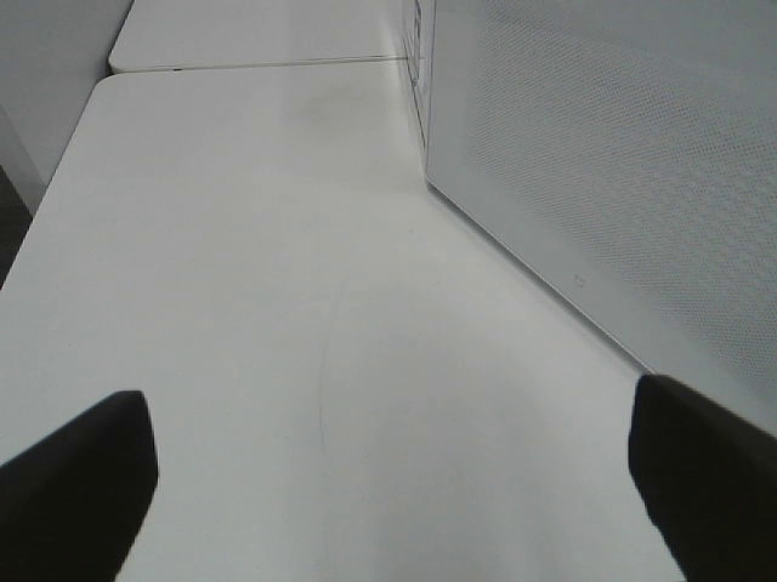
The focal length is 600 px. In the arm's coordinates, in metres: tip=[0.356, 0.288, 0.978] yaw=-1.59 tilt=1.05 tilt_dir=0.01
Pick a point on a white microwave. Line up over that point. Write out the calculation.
White microwave: at (600, 132)
Where the gripper would land: below the image
Offset right in the image: about 0.124 m
Offset up in the image: about 0.236 m
Image right, in the arm's axes = (cos(yaw), sin(yaw)) = (cos(-1.59), sin(-1.59)) = (-0.019, -1.000)
Image up, in the arm's axes = (-sin(yaw), cos(yaw)) = (1.000, -0.019)
Move = offset right * image right + offset up * image up = 0.124 * (-0.019, -1.000) + 0.236 * (1.000, -0.019) = (0.234, -0.128) m
Target = tip + move = (0.356, 0.288) + (0.234, -0.128) = (0.590, 0.160) m
Distance to move = sqrt(0.234^2 + (-0.128)^2) = 0.267 m
Already lined up (within 0.02 m)? 0.267 >= 0.02, so no
